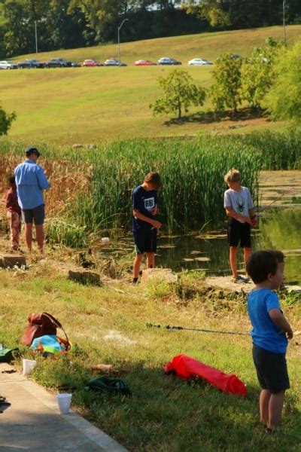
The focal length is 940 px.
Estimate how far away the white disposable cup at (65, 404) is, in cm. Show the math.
Edges: (64, 393), (64, 414)
True span ≈ 13.2 cm
Span in the image = 414 - 393 = 21 px
Depth = focal length * true span / span in the image = 940 * 13.2 / 21 = 590.9 cm
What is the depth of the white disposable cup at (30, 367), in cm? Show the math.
Edges: (26, 359), (26, 375)
True span ≈ 12.7 cm
Span in the image = 375 - 359 = 16 px
Depth = focal length * true span / span in the image = 940 * 12.7 / 16 = 746.1 cm
